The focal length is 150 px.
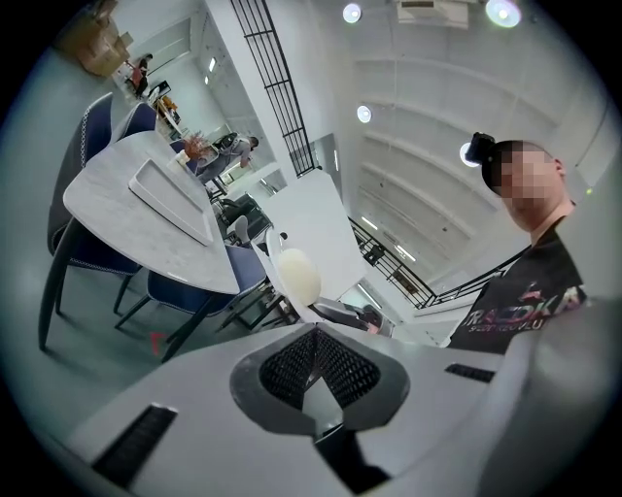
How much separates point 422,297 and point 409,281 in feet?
2.11

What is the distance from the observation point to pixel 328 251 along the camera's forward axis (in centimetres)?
324.3

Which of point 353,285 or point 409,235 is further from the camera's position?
point 409,235

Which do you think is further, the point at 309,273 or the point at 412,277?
the point at 412,277

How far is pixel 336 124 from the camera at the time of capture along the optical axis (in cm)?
403.5

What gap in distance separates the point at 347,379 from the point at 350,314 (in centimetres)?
15.9

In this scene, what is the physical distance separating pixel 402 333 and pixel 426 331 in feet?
3.88

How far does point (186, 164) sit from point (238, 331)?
1765 mm

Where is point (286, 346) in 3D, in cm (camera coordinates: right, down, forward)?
(-1.5, 5.5, 7.5)

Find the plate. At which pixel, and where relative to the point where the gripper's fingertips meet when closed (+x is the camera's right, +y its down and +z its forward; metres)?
(296, 274), offset (-0.030, -0.020, 0.089)

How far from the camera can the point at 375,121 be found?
373.3 centimetres

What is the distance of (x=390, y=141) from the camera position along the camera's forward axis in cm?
387.9

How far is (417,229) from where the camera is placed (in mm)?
5180

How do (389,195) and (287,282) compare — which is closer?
(287,282)

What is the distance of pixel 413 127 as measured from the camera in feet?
9.80

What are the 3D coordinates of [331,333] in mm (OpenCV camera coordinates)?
(12, 56, 90)

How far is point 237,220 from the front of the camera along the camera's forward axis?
5.570 ft

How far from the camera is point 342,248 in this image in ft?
10.67
